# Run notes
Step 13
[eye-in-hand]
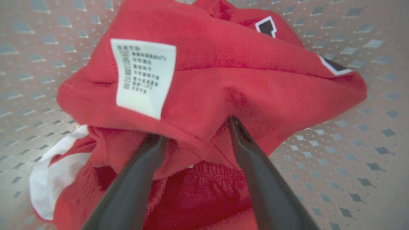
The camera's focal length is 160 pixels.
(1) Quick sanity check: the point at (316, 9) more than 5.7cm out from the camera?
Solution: Yep
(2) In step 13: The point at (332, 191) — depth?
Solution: Roughly 11.5cm from the viewpoint.
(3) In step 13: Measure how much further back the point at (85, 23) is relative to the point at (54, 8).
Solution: The gap is 2.1cm.
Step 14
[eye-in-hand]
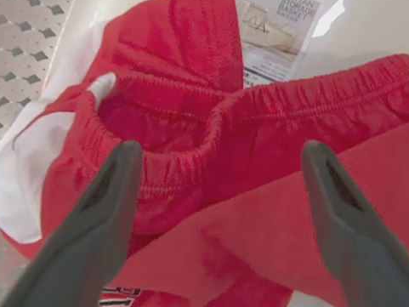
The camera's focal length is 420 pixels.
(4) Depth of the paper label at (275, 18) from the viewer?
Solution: Roughly 23.0cm.
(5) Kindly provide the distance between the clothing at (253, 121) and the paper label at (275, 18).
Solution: About 8.6cm apart.
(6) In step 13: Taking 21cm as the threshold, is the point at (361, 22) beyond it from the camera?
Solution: Nope
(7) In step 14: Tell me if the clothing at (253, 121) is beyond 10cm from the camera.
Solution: Yep
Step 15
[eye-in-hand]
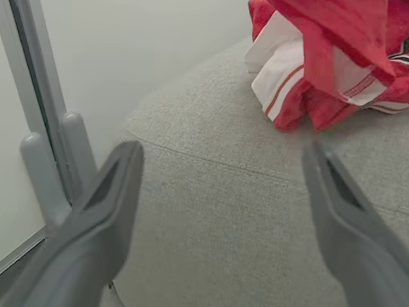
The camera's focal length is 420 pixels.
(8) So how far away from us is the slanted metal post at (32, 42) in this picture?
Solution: Looks like 62.1cm.
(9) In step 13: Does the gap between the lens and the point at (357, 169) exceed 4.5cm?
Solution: Yep
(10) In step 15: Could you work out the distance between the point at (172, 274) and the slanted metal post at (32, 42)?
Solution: Around 41.2cm, point to point.
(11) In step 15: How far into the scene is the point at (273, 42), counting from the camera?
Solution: I'd say 37.0cm.
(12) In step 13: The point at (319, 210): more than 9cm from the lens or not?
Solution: Yep
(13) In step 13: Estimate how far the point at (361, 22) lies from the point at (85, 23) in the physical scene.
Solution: They're about 17.8cm apart.
